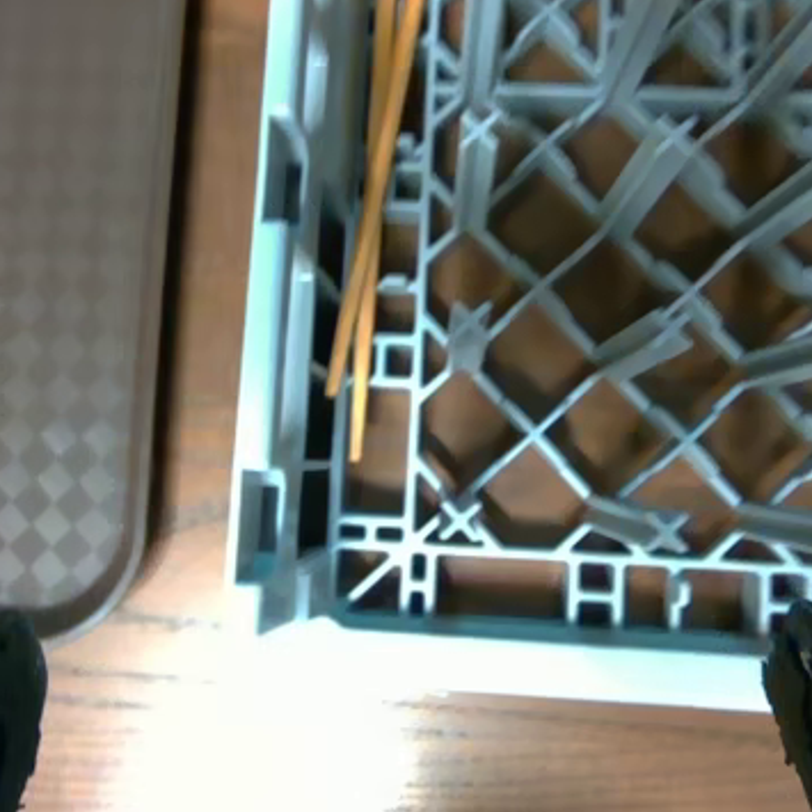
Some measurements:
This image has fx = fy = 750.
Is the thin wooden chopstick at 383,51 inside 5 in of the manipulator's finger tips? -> nope
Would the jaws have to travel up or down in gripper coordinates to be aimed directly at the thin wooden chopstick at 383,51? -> up
